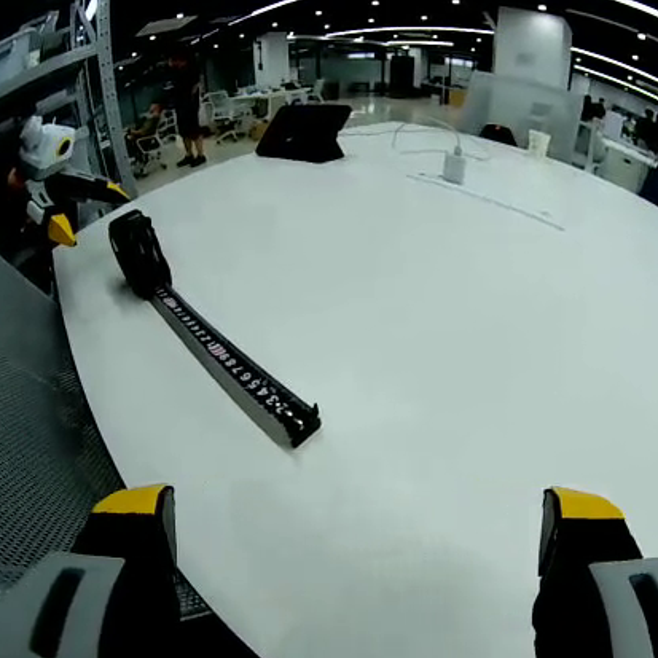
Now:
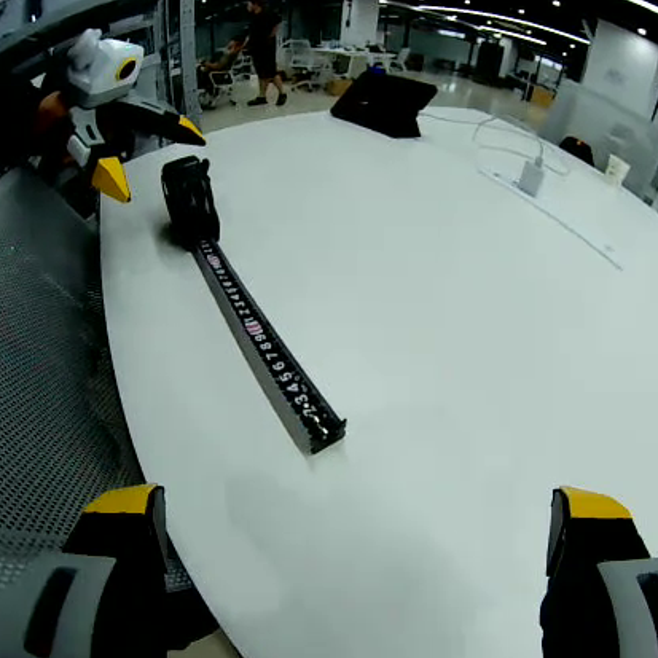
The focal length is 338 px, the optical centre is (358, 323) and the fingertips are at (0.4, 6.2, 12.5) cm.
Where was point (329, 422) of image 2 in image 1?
[303, 413]
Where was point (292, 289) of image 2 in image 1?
[249, 315]
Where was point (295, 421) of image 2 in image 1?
[270, 420]
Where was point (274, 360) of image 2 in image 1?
[241, 373]
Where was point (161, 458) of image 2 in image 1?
[149, 481]
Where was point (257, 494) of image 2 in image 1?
[247, 496]
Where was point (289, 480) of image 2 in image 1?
[274, 476]
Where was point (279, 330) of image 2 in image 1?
[241, 347]
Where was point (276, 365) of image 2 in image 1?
[243, 376]
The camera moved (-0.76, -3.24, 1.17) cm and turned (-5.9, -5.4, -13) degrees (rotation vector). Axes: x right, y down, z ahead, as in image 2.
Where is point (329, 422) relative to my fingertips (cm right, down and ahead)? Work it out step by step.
Match in image 1: (303, 413)
Lens distortion: small
Without the rotation = (303, 413) rotated by (5.9, 5.4, 13) degrees = (322, 365)
Disparity in y = 365 - 422 = -57 px
Pixels from centre = 365 - 323 = 42 px
Depth = (focal length × move down - pixels from centre × move ahead) / disparity = (338 × (-3.24) - 42 × 1.17) / (-57) = (-1095.12 - 49.14) / (-57) = -1144.26 / (-57) = 20.1 cm
Right of the camera ≈ -1.8 cm
Down from the camera ≈ 6.1 cm
Offset = (right, down, depth) - fingertips = (-1.8, 6.1, 20.1) - (0.4, 6.2, 12.5) = (-2.2, -0.1, 7.6) cm
If I closed now, would that point be between the fingertips? no
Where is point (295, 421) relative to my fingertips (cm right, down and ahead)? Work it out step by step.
Match in image 1: (270, 420)
Lens distortion: small
Without the rotation = (270, 420) rotated by (5.9, 5.4, 13) degrees = (290, 364)
Disparity in y = 364 - 421 = -57 px
Pixels from centre = 364 - 323 = 41 px
Depth = (focal length × move down - pixels from centre × move ahead) / disparity = (338 × (-3.24) - 41 × 1.17) / (-57) = (-1095.12 - 47.97) / (-57) = -1143.09 / (-57) = 20.1 cm
Right of the camera ≈ -3.9 cm
Down from the camera ≈ 6.1 cm
Offset = (right, down, depth) - fingertips = (-3.9, 6.1, 20.1) - (0.4, 6.2, 12.5) = (-4.3, -0.1, 7.6) cm
If I closed now, would that point be between the fingertips? no
